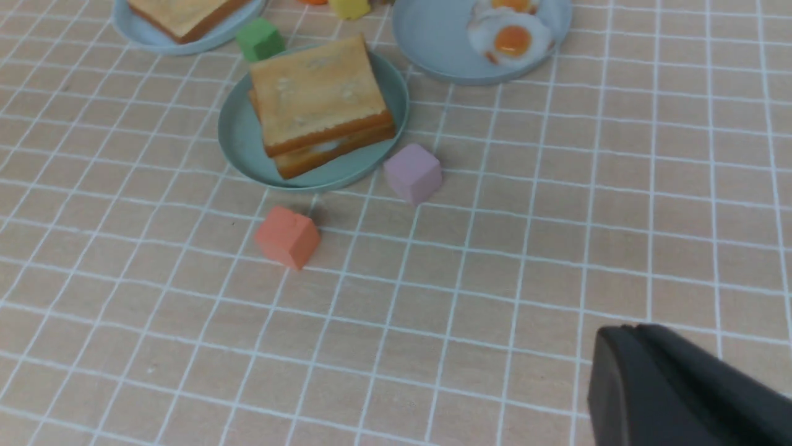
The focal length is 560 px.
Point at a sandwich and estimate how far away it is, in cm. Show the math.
Location: (317, 103)
Endpoints: (261, 125), (376, 82)
Span in the image = √((376 − 261)² + (125 − 82)²) = 123 px
Physical span ≈ 11.1 cm
Distance from the camera = focal length × physical span ÷ span in the image = 560 × 11.1 ÷ 123 = 50.5 cm
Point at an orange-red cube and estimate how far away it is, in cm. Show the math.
Location: (287, 234)
Endpoints: (261, 226), (315, 249)
Span in the image = √((315 − 261)² + (249 − 226)²) = 59 px
Physical span ≈ 4.9 cm
Distance from the camera = focal length × physical span ÷ span in the image = 560 × 4.9 ÷ 59 = 46.5 cm
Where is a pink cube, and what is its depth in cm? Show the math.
Location: (413, 172)
Endpoints: (395, 154), (433, 193)
Span in the image = √((433 − 395)² + (193 − 154)²) = 54 px
Physical span ≈ 4.7 cm
Distance from the camera = focal length × physical span ÷ span in the image = 560 × 4.7 ÷ 54 = 48.7 cm
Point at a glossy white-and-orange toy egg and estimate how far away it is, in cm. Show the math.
Location: (510, 36)
Endpoints: (467, 28), (551, 48)
Span in the image = √((551 − 467)² + (48 − 28)²) = 86 px
Physical span ≈ 9.1 cm
Distance from the camera = focal length × physical span ÷ span in the image = 560 × 9.1 ÷ 86 = 59.3 cm
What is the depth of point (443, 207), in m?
0.494
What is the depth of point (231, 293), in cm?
47.7
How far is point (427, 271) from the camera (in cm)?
46.2
